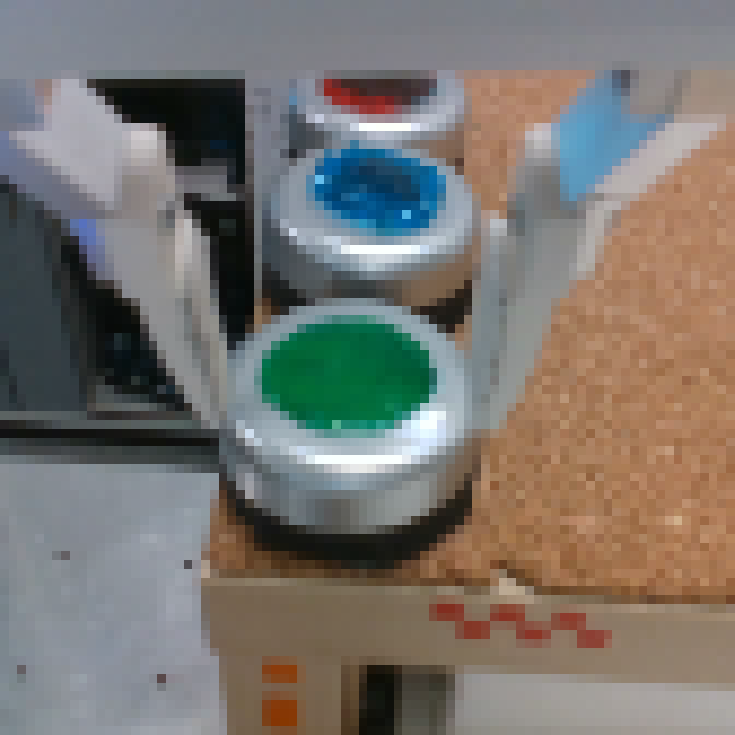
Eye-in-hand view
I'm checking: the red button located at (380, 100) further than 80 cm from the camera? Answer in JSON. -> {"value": false}
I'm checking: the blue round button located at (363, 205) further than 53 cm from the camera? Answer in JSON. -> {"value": false}
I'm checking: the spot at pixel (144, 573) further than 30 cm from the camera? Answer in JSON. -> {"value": true}
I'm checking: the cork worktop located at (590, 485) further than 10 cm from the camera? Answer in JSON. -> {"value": true}
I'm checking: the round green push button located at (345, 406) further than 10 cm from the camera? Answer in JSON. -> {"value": true}
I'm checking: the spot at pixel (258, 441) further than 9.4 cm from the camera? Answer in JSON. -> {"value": true}
